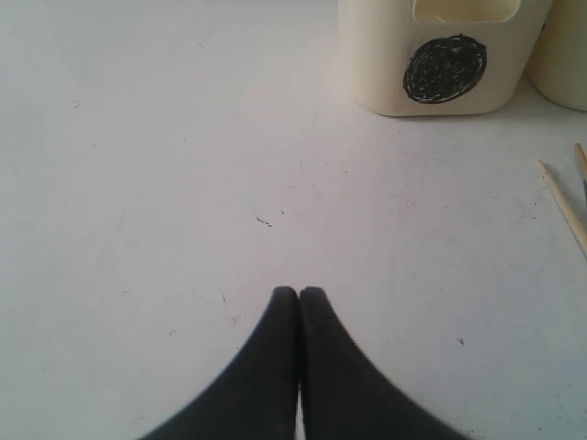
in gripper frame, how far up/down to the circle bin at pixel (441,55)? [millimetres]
52 up
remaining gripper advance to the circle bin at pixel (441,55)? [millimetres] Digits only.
287
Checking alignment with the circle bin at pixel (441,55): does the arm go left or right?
right
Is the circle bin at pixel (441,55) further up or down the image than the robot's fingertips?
up
